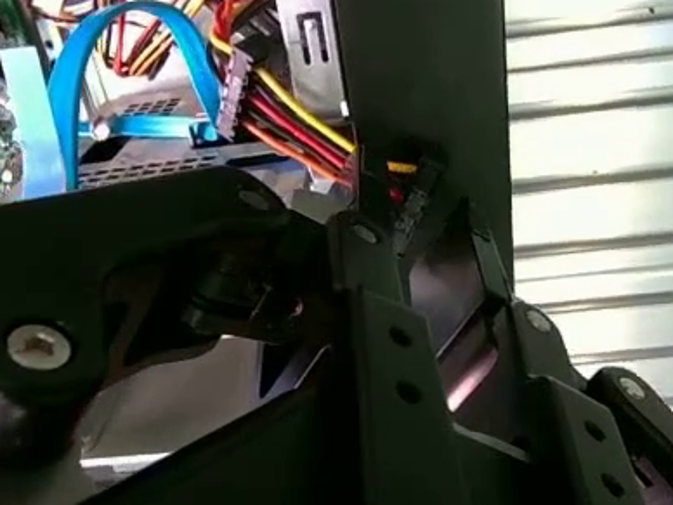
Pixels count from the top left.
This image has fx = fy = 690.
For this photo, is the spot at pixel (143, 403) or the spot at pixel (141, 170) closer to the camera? the spot at pixel (141, 170)
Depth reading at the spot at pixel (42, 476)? 72 mm
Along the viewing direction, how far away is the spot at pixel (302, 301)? 119 mm
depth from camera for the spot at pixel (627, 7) 309 mm
